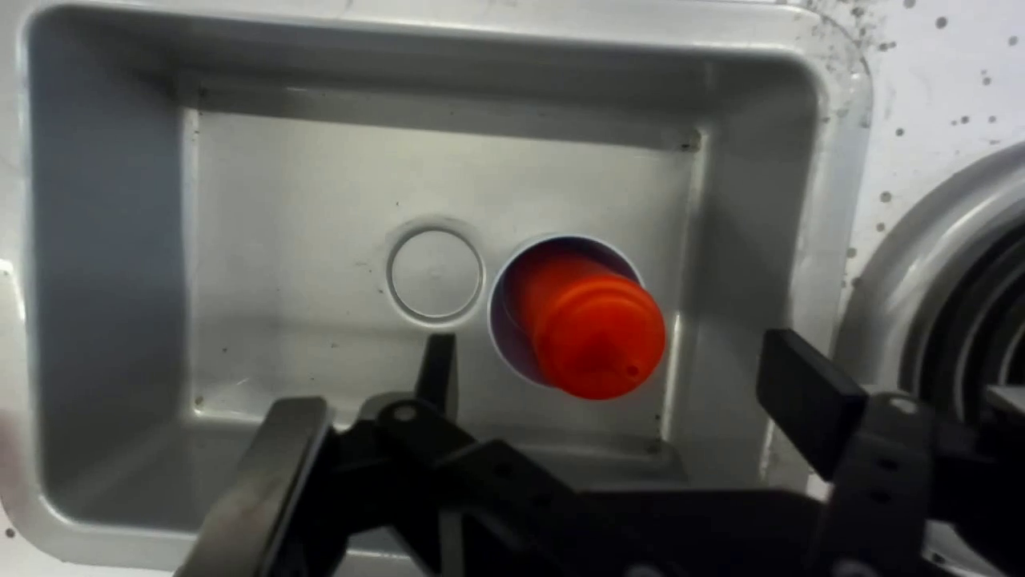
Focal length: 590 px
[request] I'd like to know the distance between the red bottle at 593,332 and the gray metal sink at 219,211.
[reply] Around 17.8 cm.
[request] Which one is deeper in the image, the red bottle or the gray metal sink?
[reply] The gray metal sink.
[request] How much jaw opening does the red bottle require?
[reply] Around 3.3 cm.
